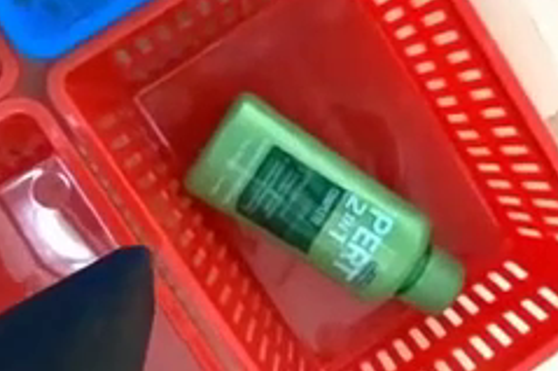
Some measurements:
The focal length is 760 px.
> To pick up the green bottle seen at (267, 173), how wide is it across? Tell me briefly.
Approximately 3.3cm.
> Need the green bottle seen at (267, 173)'s length. Tell me briefly.
My estimate is 9.6cm.
> In the actual world, the green bottle seen at (267, 173) is how far from the red basket seen at (328, 22)? Tell me briefly.
They're about 6.2cm apart.
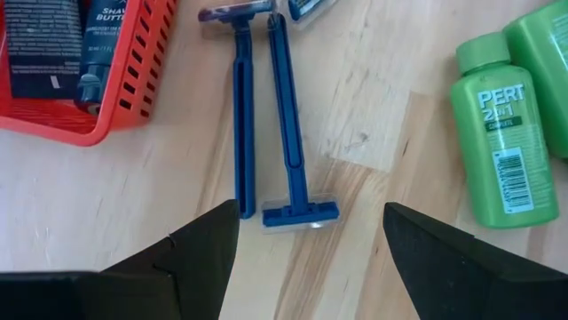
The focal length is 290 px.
> Need the bright green bottle seen at (493, 99)'s length. Tell me briefly.
My estimate is 9.6cm.
> In the actual world, the bright green bottle seen at (493, 99) is how far from the blue razor seen at (235, 14)? Tell me briefly.
They're about 13.6cm apart.
